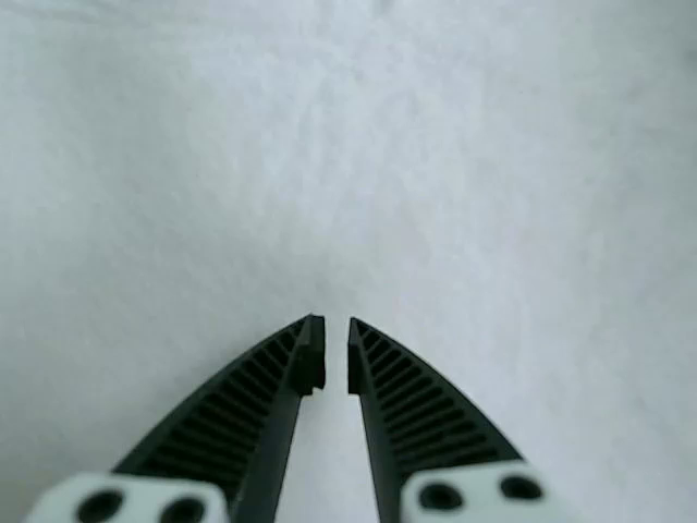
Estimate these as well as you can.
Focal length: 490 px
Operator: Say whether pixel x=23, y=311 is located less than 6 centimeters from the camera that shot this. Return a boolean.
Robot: False
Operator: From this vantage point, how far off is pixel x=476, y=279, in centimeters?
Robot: About 14.1 centimeters.
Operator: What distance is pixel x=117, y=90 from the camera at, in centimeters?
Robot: About 15.6 centimeters.
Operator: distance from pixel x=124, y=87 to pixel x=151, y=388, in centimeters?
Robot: About 9.4 centimeters.
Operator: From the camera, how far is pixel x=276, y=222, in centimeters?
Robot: About 14.8 centimeters.
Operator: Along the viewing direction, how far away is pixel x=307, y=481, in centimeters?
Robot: About 14.1 centimeters.
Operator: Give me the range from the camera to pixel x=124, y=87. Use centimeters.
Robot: About 15.6 centimeters.
